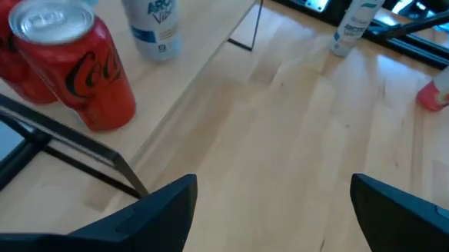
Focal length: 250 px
Which side of the fingers is the red can at (19, 76) on, and how far over?
A. right by 23.9 centimetres
B. left by 23.9 centimetres
B.
Along the gripper's forward direction, how far do the fingertips have left to the red can at (19, 76)?
A. 15.5 centimetres
B. 33.8 centimetres
C. 73.6 centimetres
D. 7.1 centimetres
A.
Which direction along the image's vertical axis must the gripper shift to point at the red can at (19, 76)?
A. down
B. up
B.
